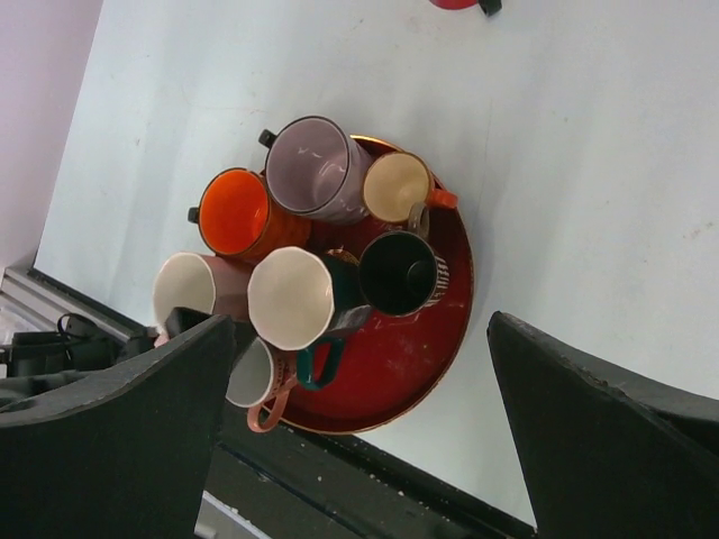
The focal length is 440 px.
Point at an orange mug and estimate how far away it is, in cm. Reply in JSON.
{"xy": [398, 180], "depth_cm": 39.5}
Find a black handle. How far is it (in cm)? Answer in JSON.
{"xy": [267, 137], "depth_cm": 42.7}
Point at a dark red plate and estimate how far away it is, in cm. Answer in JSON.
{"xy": [396, 359], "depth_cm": 43.3}
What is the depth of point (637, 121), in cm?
36.1
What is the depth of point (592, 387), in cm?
8.3
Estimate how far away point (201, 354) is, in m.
0.119
